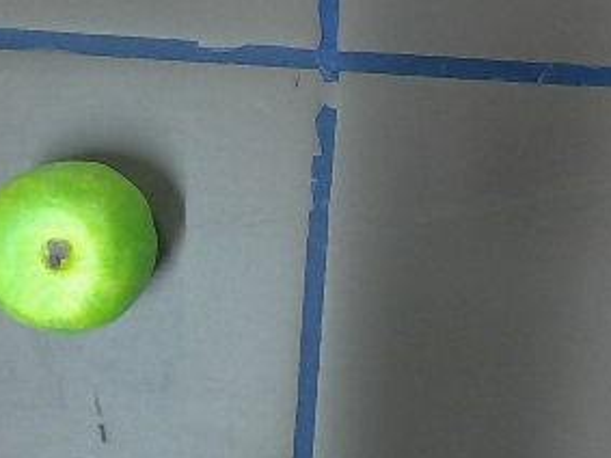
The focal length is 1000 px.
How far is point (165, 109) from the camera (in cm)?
48.2
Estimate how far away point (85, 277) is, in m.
0.427
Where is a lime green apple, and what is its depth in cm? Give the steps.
Location: (68, 236)
Edges: (68, 160), (68, 331)
Size in pixels = 331 - 160 = 171 px
Real size ≈ 7.5 cm
Depth = focal length · real size / size in pixels = 1000 · 7.5 / 171 = 43.9 cm
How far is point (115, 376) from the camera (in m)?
0.504
